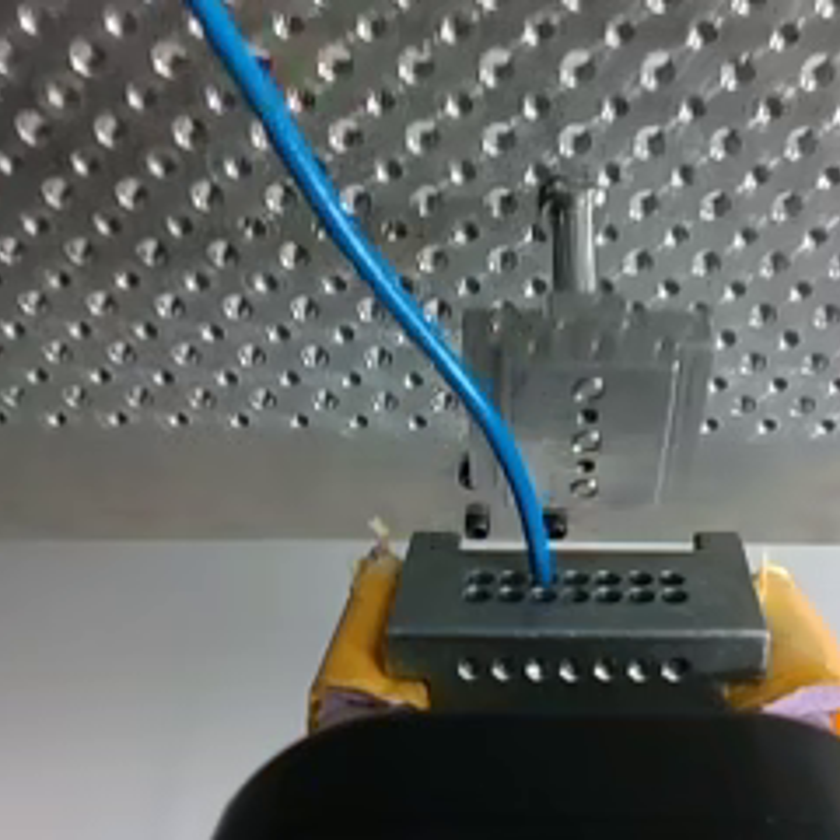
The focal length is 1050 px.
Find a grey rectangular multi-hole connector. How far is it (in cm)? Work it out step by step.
Location: (645, 617)
Endpoints: (390, 617), (761, 617)
Size in pixels = 761 − 390 = 371 px
True size ≈ 4.1 cm
Depth = focal length × true size / size in pixels = 1050 × 4.1 / 371 = 11.6 cm
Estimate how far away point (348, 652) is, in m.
0.119
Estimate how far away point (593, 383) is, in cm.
18.9
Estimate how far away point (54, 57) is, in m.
0.263
